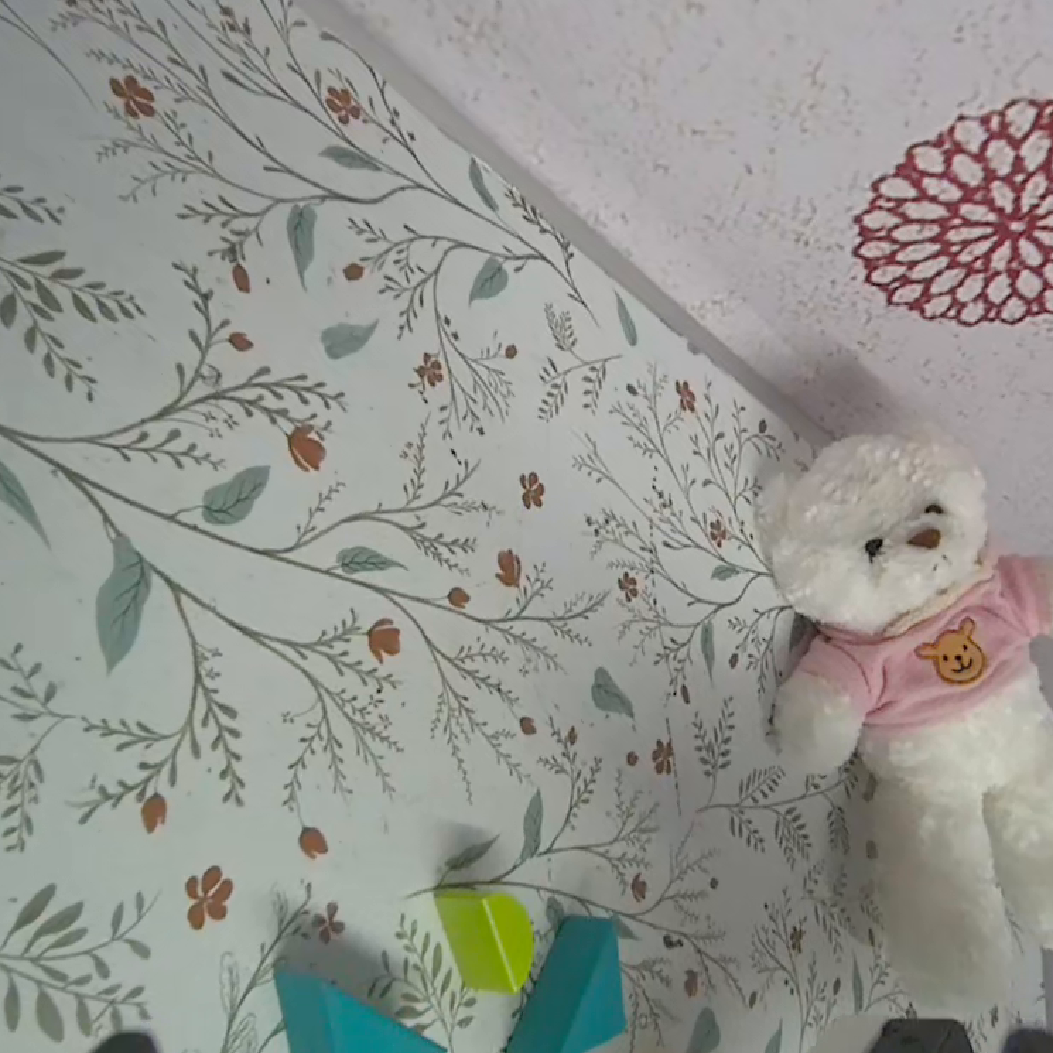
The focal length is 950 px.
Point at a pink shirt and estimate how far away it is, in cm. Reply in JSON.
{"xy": [918, 674], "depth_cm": 54.9}
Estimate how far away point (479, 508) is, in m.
0.420
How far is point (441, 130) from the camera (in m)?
0.450
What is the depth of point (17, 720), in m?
0.276
